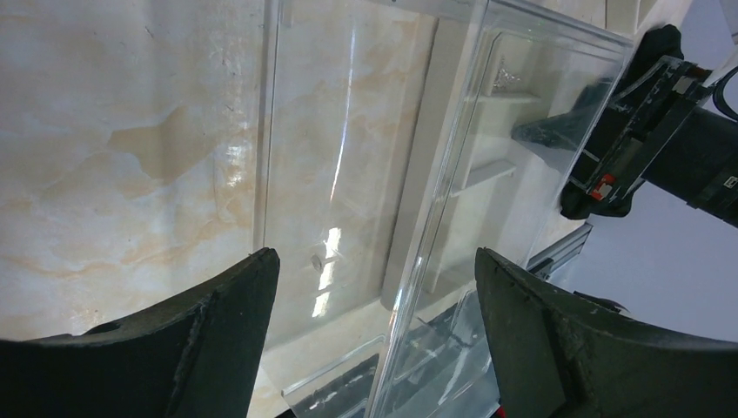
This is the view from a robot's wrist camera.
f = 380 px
Q1. Depth check: is pixel (635, 49) in front of the tiny silver stud near (318, 259) from the camera's point of view? Yes or no?
A1. No.

Q2. How far off is the tiny silver stud near (318, 259) from pixel (209, 353)?
A2. 6.6 inches.

Q3. What's the distance from my viewpoint to the lid near (348, 148)?
A3. 9.0 inches.

Q4. Report the depth value at pixel (689, 132).
A4. 9.5 inches.

